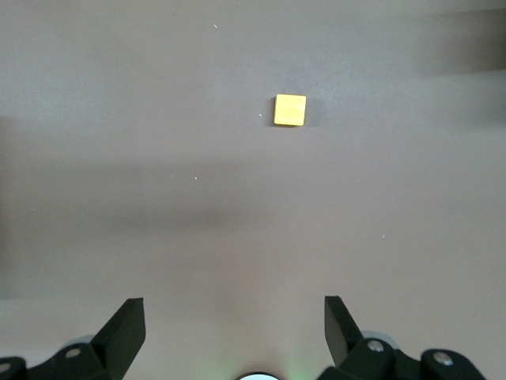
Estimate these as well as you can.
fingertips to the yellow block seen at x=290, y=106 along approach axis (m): 0.381
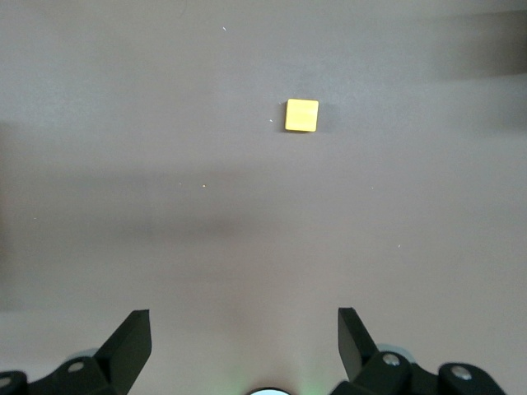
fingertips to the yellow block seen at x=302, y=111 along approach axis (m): 0.382
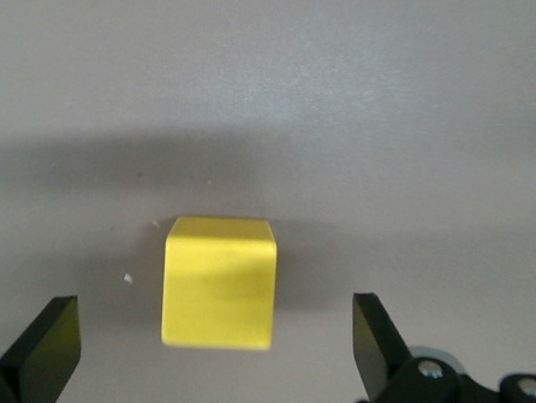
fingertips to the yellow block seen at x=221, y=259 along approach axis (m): 0.045
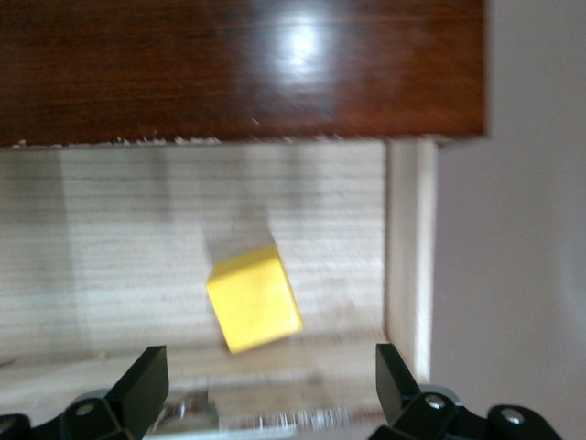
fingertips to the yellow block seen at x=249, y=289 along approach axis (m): 0.075
